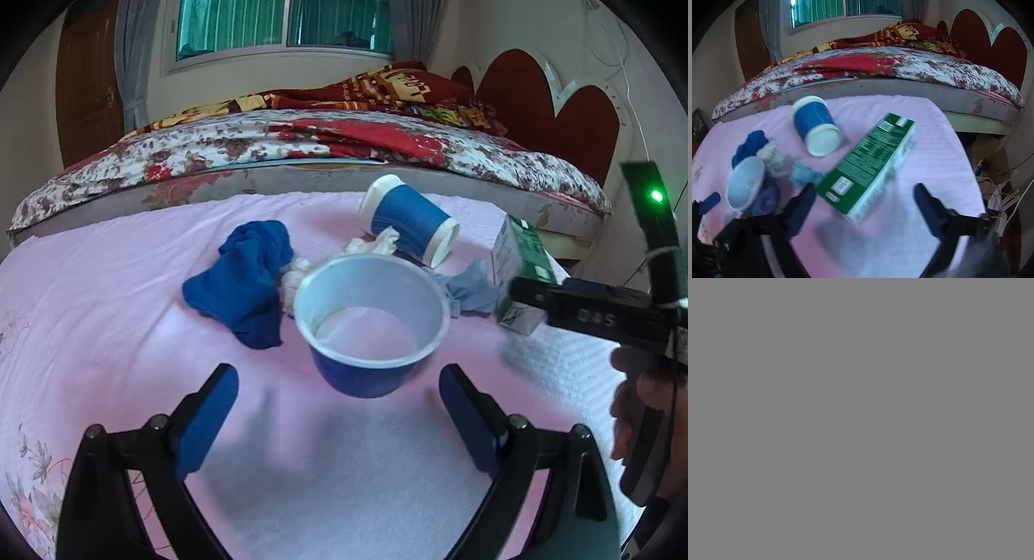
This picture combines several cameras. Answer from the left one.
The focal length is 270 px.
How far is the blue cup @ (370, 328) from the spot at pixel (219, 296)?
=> Looks like 10.9 cm.
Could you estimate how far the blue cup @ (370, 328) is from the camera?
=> Looks like 18.8 cm.
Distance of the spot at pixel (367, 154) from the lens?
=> 40.0 cm, roughly.
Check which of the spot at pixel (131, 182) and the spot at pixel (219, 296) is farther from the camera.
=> the spot at pixel (131, 182)
